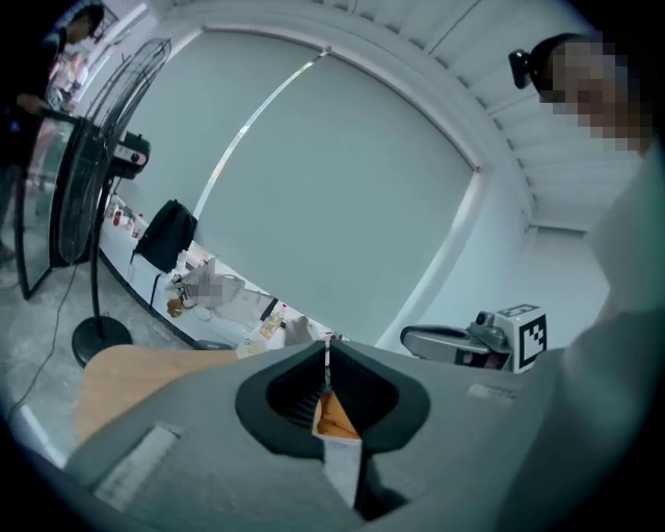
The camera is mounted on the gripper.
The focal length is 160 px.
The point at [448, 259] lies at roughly 105.4 centimeters from the camera.
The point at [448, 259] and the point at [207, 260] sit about 172.7 centimeters from each other.
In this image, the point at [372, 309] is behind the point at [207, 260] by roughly 30.9 centimeters.
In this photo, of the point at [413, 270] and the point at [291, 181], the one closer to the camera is the point at [291, 181].
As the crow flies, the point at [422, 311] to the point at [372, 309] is 37.8 centimeters.
